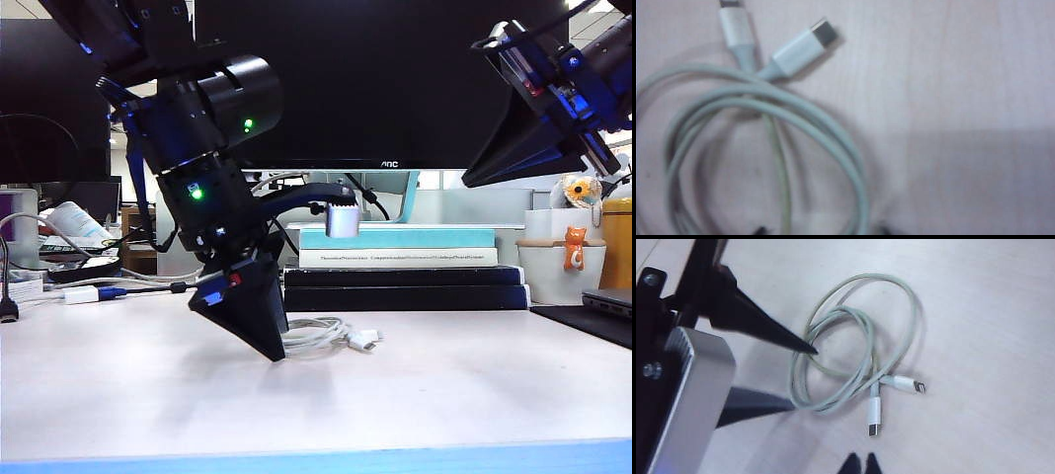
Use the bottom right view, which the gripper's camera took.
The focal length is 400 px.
(1) How far ahead of the fingertips is the coil at (871, 276), measured along the gripper's pointing direction?
Solution: 8.3 inches
(2) is it lined up with the coil at (871, 276) within 2 inches or not
True or false?
Solution: false
